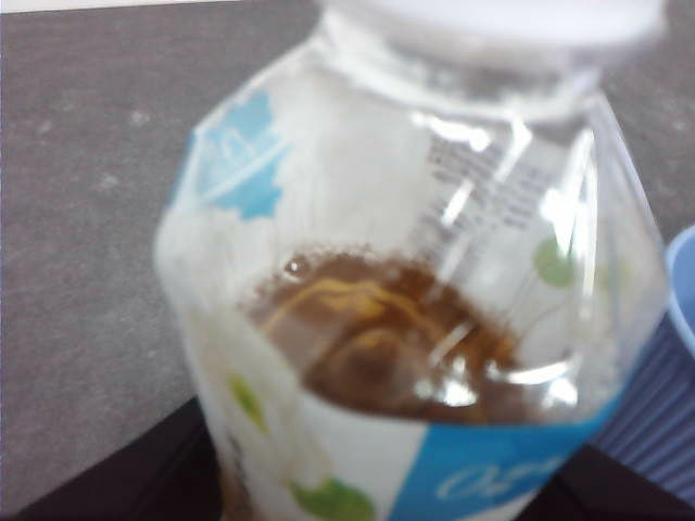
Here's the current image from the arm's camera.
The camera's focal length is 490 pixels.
> depth of the point at column 300, row 313
Report lengths in millimeters. No need to be exact.
242
> depth of the point at column 424, row 328
Report lengths in millimeters. No need to be exact.
245
> depth of the point at column 11, row 305
Report lengths in millimeters. No need to be exact.
252
> depth of the point at column 346, row 323
Report lengths in millimeters. No need to be exact.
222
> depth of the point at column 134, row 316
Report lengths in millimeters. No need to be exact.
251
> depth of the point at column 37, row 157
Report lengths in millimeters. No need to be exact.
329
> So how far away from us is the point at column 674, row 278 in this picture? Report lengths in millimeters. No need to be exact.
146
